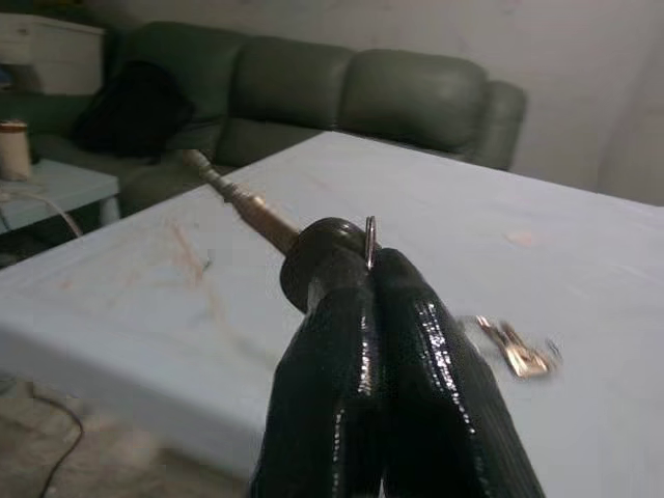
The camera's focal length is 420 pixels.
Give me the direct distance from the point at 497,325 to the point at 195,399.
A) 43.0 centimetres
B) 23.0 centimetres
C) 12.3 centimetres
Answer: B
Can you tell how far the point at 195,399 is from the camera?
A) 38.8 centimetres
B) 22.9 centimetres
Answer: B
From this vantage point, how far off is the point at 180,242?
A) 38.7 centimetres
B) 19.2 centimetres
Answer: A
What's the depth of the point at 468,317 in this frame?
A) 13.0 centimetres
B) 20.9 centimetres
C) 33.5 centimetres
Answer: C
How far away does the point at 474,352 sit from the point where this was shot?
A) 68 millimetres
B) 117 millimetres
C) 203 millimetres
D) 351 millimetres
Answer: A
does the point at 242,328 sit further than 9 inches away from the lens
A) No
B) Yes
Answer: B
